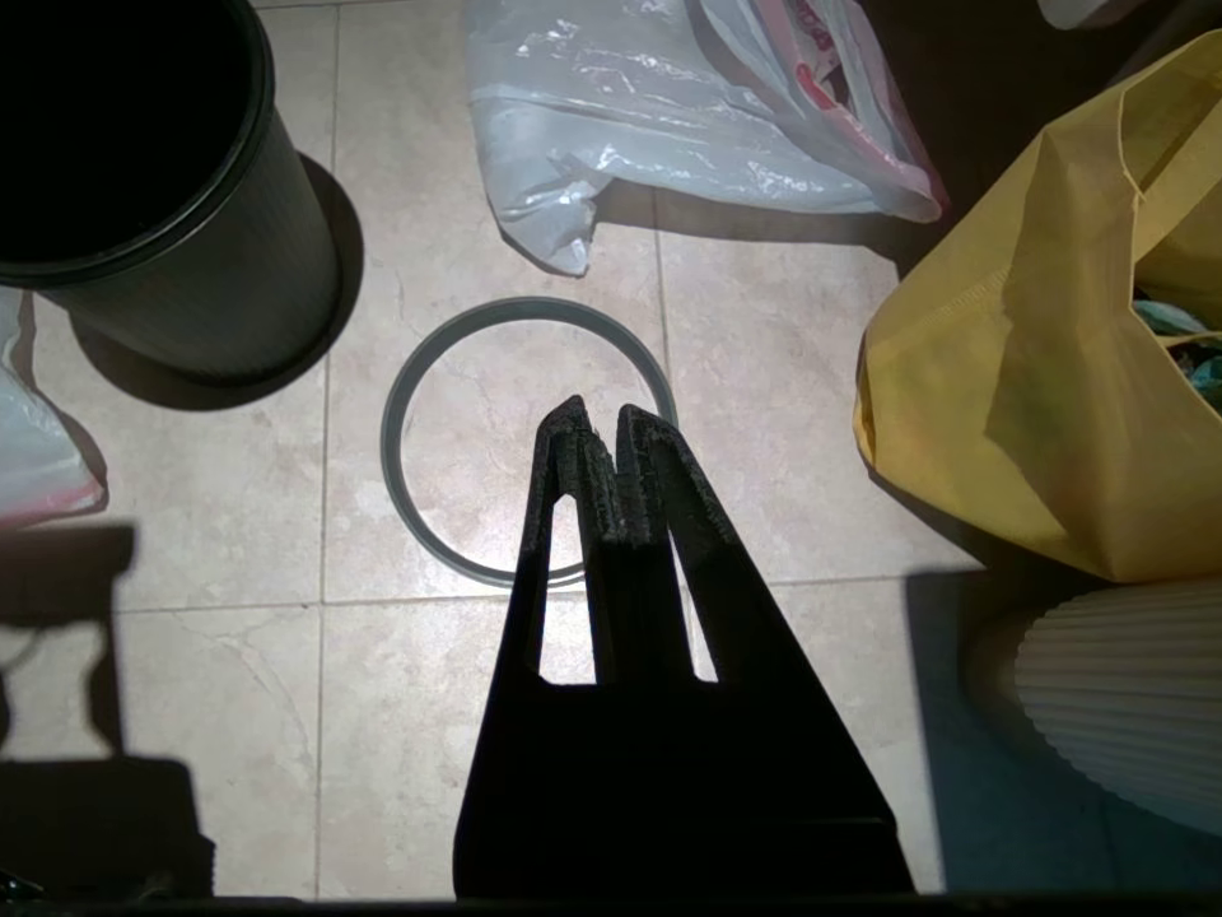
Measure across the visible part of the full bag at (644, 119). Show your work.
Real size ~ 36.4 cm
Edges: (476, 145), (895, 81)
Size in the image = sqrt((895 - 476)**2 + (145 - 81)**2) = 424 px
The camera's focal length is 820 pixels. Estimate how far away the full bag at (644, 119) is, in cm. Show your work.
Depth = focal length * real size / size in the image = 820 * 36.4 / 424 = 70.4 cm
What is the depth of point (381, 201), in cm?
77.1
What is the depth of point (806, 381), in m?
0.72
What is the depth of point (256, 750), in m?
0.66
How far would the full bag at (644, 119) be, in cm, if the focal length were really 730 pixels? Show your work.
Depth = focal length * real size / size in the image = 730 * 36.4 / 424 = 62.7 cm
